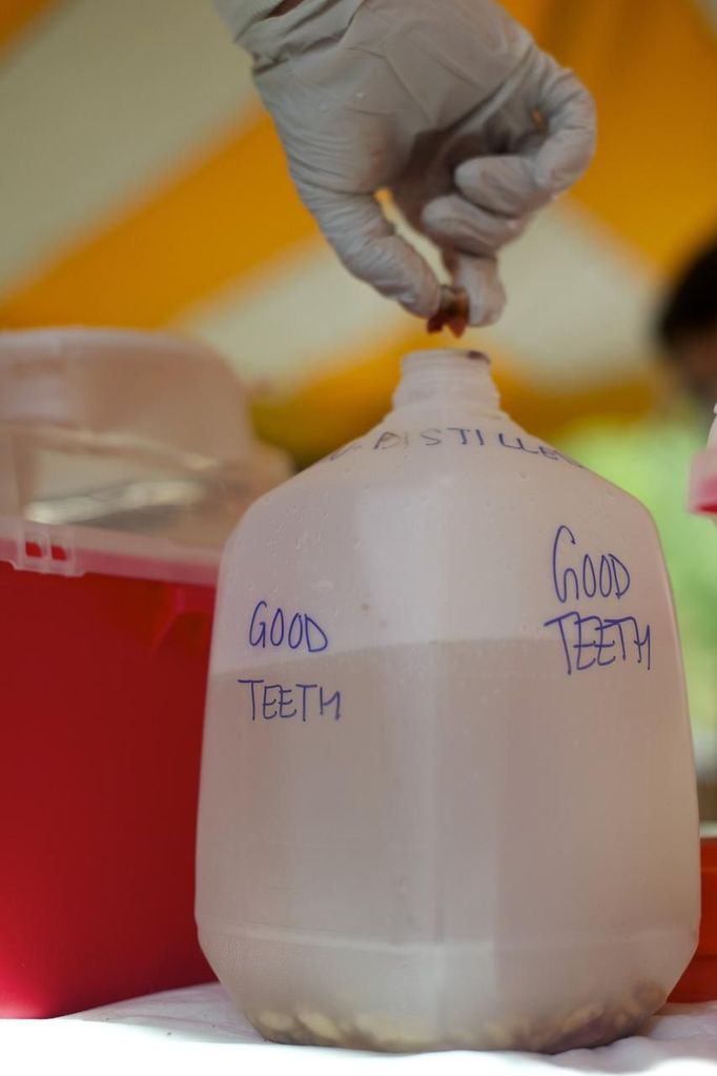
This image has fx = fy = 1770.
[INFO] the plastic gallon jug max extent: 0.250 meters
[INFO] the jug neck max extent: 0.038 meters
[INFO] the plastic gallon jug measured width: 0.173 meters
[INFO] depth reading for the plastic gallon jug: 0.623 meters
